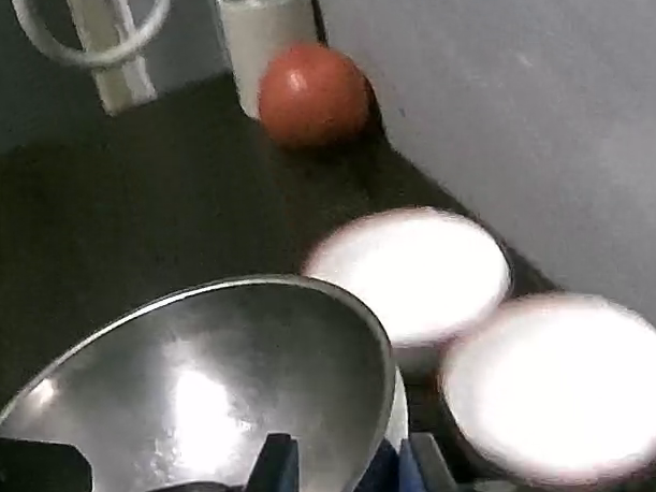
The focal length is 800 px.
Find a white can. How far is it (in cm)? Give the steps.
Location: (266, 22)
Edges: (225, 43), (318, 21)
Apparent span = √((318 - 225)² + (43 - 21)²) = 96 px
True span ≈ 6.8 cm
Depth = focal length × true span / apparent span = 800 × 6.8 / 96 = 56.7 cm
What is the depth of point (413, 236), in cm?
37.3
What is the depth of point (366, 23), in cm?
48.6
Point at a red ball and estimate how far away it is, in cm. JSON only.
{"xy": [312, 95], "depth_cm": 49.2}
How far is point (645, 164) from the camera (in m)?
0.29
